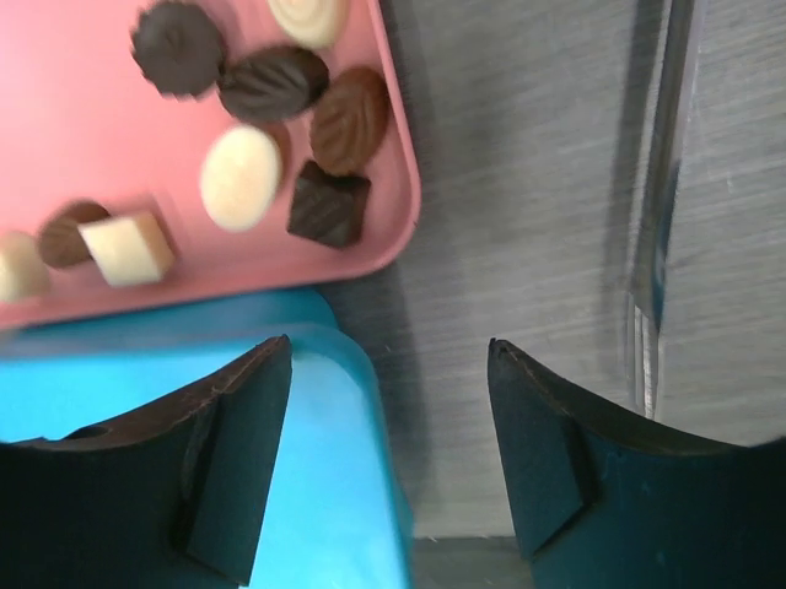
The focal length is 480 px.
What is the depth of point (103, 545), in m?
0.059
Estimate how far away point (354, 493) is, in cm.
17.6
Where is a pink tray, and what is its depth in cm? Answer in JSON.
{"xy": [91, 131], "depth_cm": 18.8}
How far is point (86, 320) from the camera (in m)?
0.216
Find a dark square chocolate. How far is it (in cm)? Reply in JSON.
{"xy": [328, 203], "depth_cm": 17.1}
